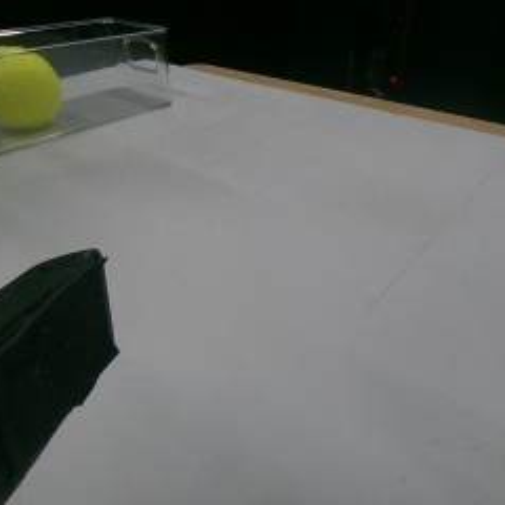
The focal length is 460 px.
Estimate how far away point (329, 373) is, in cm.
18.3
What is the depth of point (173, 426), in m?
0.161
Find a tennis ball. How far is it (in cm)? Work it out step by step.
Location: (15, 85)
Endpoints: (15, 47), (15, 127)
Size in pixels = 127 - 47 = 80 px
Physical size ~ 5.9 cm
Depth = focal length * physical size / size in pixels = 460 * 5.9 / 80 = 33.9 cm
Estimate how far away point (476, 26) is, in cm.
156.1
